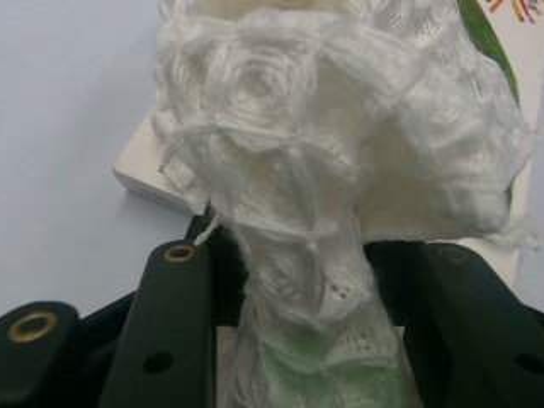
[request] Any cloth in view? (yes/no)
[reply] yes
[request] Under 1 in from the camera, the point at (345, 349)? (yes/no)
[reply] no
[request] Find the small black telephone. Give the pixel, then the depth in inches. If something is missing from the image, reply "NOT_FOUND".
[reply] NOT_FOUND
